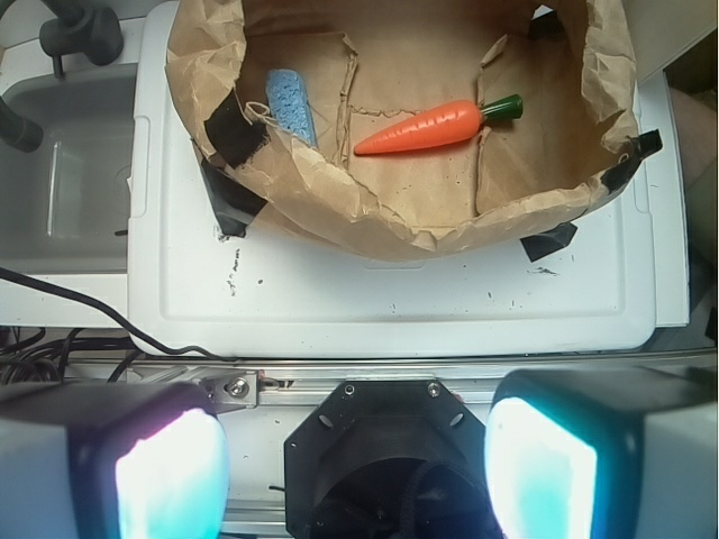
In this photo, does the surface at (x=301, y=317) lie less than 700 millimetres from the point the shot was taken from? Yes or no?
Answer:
yes
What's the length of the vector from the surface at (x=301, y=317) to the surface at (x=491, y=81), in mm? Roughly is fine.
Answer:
about 238 millimetres
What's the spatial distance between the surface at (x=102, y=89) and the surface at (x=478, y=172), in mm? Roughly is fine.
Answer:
about 334 millimetres
